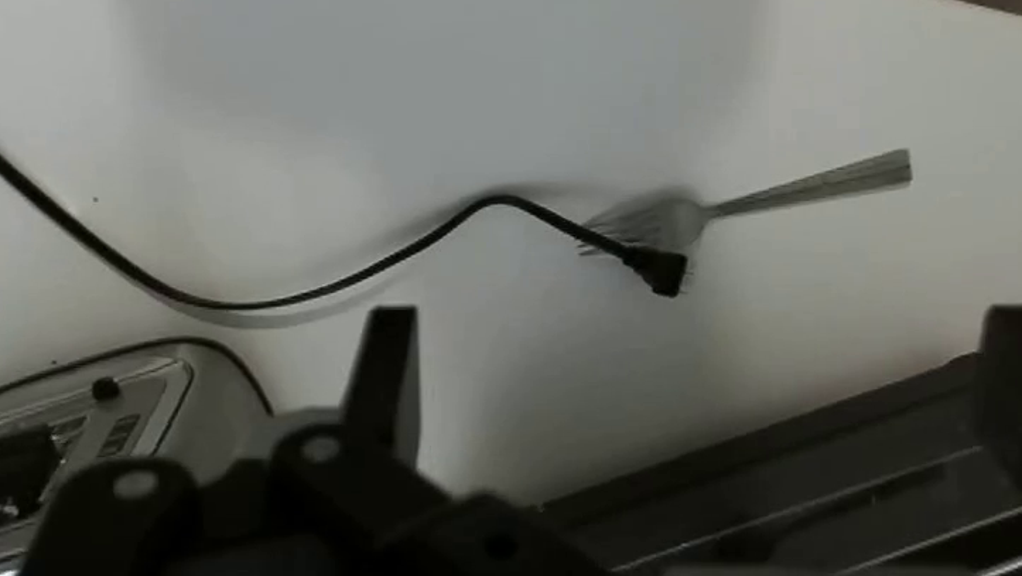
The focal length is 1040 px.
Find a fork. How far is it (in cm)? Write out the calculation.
Location: (663, 218)
Edges: (604, 234), (910, 179)
Span in the image = √((910 − 604)² + (234 − 179)²) = 311 px
Real span ≈ 18.7 cm
Distance = focal length × real span / span in the image = 1040 × 18.7 / 311 = 62.5 cm
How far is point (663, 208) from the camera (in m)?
0.601
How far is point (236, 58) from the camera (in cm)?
55.4
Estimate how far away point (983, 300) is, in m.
0.643
